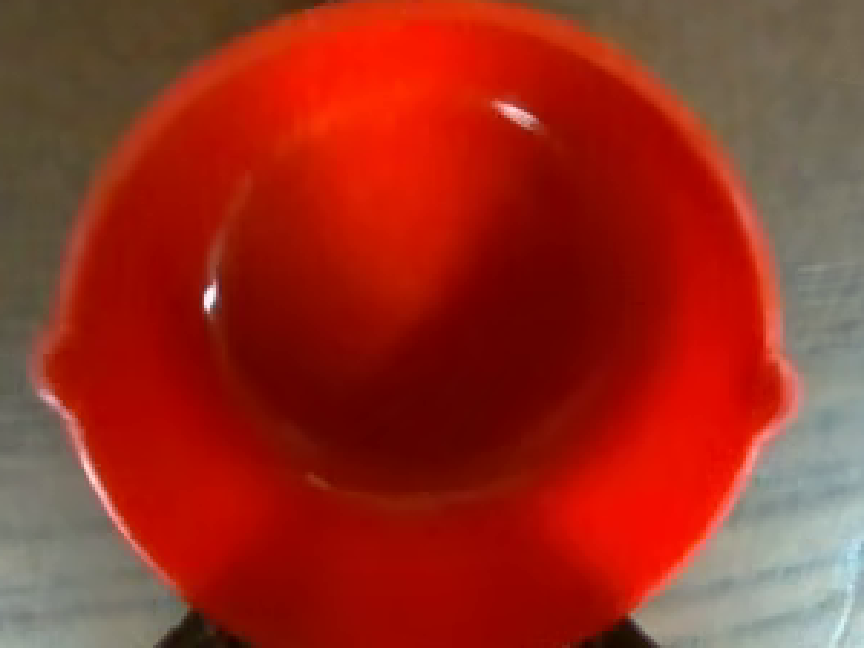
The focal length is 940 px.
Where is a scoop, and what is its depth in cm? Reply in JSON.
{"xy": [419, 381], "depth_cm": 10.6}
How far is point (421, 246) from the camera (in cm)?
10.1
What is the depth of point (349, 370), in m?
0.10
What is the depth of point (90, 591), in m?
0.11
